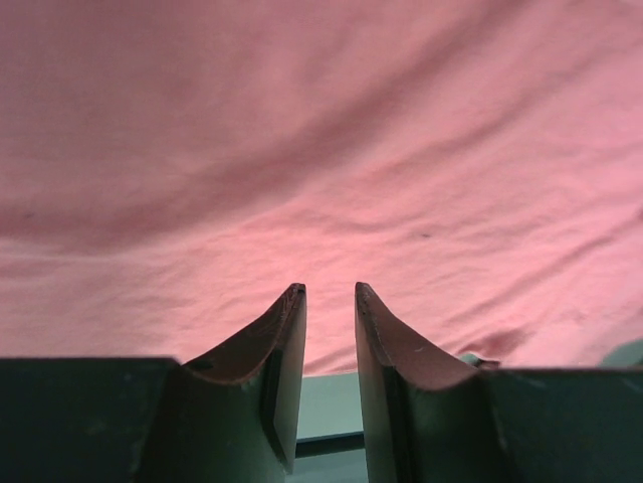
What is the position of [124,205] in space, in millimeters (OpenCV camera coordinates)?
(-83, -15, 159)

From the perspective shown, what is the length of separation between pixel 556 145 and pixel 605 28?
2.15 inches

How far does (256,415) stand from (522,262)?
0.811 feet

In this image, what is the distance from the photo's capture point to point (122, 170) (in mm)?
150

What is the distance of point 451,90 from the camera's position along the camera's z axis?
0.164 meters

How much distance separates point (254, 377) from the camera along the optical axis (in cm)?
6.3

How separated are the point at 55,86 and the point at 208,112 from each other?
0.048 meters

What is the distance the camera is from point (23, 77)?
0.401 ft

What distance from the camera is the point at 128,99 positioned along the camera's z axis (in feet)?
0.439

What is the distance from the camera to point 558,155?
0.206 meters

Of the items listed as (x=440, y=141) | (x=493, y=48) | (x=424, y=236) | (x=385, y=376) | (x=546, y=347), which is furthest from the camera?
(x=546, y=347)

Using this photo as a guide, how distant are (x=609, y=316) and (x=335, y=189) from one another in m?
0.327

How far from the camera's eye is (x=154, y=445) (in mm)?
35

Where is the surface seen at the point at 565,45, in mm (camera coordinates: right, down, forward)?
(101, -83, 164)

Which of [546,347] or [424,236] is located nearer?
[424,236]

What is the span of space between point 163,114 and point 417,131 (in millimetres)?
104

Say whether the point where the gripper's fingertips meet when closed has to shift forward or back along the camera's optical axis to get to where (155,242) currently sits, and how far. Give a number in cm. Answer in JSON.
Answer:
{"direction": "forward", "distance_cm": 2.6}

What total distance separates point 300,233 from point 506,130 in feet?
0.363

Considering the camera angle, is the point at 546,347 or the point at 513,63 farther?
the point at 546,347

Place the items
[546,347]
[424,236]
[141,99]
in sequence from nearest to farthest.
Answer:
[141,99], [424,236], [546,347]

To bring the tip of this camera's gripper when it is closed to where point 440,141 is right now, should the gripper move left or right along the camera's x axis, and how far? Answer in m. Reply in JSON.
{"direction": "right", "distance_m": 0.051}

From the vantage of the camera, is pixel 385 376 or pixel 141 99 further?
pixel 141 99

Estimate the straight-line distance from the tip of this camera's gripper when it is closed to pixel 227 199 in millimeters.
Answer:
62

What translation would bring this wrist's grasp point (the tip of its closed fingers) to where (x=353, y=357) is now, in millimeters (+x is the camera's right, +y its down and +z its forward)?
(18, 65, 136)

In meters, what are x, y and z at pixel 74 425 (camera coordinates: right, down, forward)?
(-0.020, 0.015, 0.031)

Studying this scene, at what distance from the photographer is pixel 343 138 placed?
0.544ft

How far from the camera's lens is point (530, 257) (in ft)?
0.858
